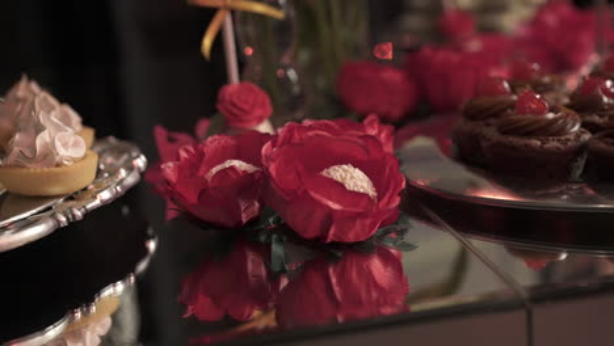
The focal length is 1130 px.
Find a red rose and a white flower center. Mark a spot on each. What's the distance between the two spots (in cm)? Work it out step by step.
Red rose: pixel (332, 181), depth ~ 47.7 cm
White flower center: pixel (350, 178), depth ~ 48.9 cm
Gap in the image plane ~ 0.8 cm
Depth gap = 48.9 - 47.7 = 1.2 cm
Straight-line distance = sqrt(gap in the image plane**2 + depth gap**2) = sqrt(0.8**2 + 1.2**2) = 1.4 cm
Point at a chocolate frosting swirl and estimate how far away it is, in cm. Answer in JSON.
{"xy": [541, 123], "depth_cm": 54.4}
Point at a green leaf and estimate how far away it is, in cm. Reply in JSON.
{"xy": [277, 254], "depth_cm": 49.4}
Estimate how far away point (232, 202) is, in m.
0.518
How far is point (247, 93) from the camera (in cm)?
59.5
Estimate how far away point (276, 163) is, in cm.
49.5
